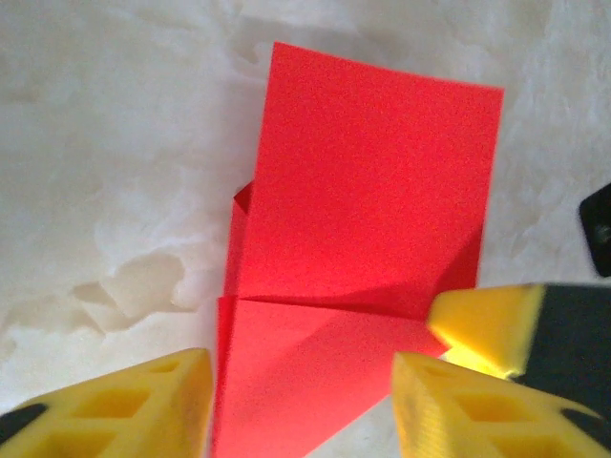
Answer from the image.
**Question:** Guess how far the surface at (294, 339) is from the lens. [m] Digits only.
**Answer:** 0.137

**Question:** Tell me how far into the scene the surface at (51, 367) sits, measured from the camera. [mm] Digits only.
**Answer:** 131

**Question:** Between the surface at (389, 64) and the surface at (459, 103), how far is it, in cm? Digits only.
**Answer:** 7.8

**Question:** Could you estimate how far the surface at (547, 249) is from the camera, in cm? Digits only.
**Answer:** 31.4

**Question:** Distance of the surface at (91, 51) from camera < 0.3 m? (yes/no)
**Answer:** Yes

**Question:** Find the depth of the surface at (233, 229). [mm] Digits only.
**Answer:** 163

